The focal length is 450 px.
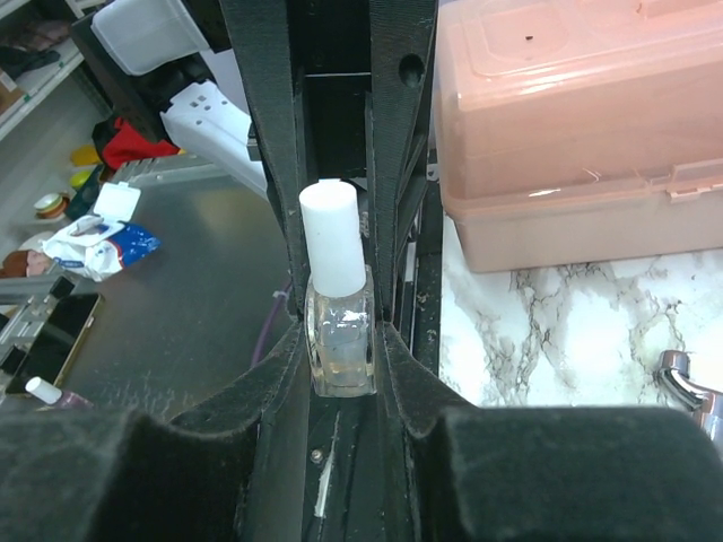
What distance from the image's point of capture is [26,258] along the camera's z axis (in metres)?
1.70

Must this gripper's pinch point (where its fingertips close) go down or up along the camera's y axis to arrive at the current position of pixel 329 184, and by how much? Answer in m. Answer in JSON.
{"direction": "up", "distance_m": 0.044}

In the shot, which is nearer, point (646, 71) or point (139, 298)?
point (646, 71)

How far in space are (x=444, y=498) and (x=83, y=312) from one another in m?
0.68

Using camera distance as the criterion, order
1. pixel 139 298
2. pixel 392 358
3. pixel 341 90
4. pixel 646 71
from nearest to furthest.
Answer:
pixel 392 358 → pixel 341 90 → pixel 646 71 → pixel 139 298

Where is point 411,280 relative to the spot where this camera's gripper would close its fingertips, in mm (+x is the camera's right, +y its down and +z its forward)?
(60, -11, 358)

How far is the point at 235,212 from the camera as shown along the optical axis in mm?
664

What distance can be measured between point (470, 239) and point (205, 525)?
0.40 metres

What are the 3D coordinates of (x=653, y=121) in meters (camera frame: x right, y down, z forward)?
(0.213, -0.112, 0.323)

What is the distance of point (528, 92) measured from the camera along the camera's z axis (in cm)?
32.6

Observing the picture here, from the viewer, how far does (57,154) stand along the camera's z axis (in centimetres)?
229.7

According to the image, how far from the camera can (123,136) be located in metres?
1.87

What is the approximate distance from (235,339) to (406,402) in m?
0.46

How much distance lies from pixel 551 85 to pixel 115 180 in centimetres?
79.0

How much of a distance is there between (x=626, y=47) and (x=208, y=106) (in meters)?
0.36

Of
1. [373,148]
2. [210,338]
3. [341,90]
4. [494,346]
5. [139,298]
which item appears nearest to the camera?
[373,148]

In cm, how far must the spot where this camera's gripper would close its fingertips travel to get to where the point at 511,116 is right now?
26.4

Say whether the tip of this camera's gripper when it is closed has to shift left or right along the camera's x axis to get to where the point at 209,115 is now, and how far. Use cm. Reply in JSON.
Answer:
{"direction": "left", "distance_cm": 14.3}

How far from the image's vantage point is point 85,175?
7.409 feet

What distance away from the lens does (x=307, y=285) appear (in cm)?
13.6

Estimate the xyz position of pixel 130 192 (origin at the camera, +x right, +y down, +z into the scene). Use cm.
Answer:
(-35.0, -12.1, 65.9)

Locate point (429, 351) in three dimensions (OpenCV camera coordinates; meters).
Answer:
(0.066, 0.080, 0.451)

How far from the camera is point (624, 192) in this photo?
1.179ft

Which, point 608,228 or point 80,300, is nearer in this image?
point 608,228

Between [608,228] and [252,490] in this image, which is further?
[608,228]

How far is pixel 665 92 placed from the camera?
1.013 feet

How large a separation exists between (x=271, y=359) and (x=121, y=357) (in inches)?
20.27
